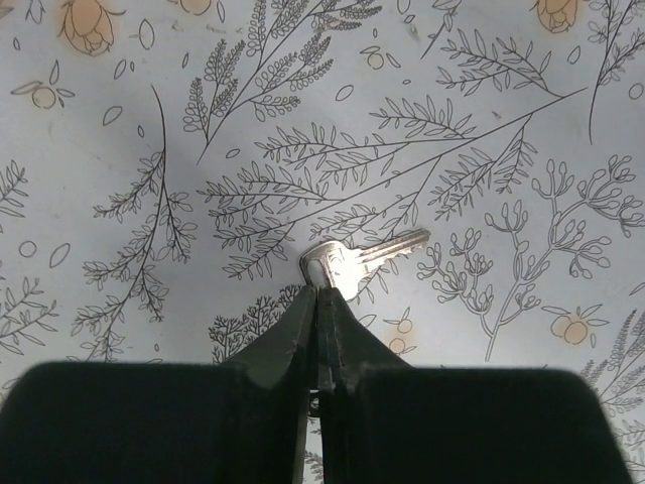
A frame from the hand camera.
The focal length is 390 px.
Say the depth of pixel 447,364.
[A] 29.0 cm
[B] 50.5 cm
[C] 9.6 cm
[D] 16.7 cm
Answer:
D
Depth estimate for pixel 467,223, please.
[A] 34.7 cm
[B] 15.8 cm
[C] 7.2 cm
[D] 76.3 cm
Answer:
B
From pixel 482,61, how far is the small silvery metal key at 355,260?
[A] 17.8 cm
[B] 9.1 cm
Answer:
B
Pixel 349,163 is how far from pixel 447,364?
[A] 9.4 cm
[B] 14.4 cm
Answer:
A
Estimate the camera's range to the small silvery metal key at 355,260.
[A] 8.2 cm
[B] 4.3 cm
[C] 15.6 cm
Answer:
C
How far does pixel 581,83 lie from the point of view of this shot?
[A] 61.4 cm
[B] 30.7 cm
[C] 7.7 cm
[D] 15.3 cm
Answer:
D
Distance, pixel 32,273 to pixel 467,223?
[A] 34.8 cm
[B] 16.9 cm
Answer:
B
